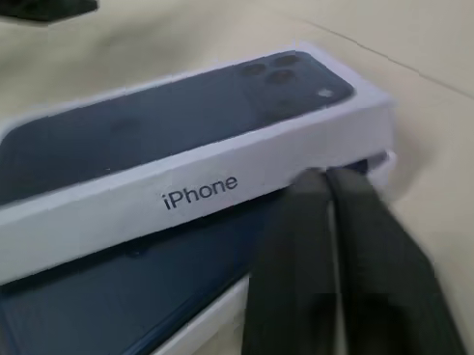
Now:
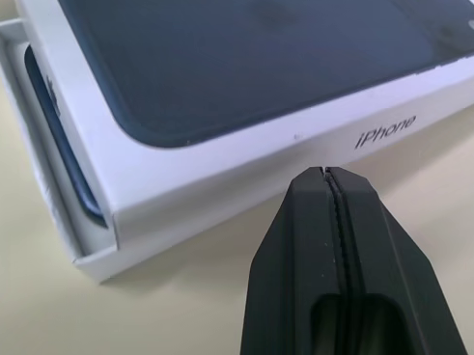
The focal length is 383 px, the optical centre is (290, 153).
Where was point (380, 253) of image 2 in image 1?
on the gripper
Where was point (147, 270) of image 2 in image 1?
out of view
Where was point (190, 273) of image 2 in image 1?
out of view
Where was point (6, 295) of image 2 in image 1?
out of view
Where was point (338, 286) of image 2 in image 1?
on the gripper
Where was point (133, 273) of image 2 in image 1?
out of view
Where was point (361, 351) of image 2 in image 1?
on the gripper
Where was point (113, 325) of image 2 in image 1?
out of view
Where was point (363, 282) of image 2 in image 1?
on the gripper
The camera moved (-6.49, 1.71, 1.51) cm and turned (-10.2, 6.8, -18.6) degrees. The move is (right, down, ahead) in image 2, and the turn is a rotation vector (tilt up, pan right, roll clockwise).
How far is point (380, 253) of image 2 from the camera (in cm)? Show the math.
In image 1: it moves with the camera, so can't triangulate
Depth ≈ 6.4 cm
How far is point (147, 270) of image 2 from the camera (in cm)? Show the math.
In image 1: out of view, so can't triangulate
Depth ≈ 10.8 cm
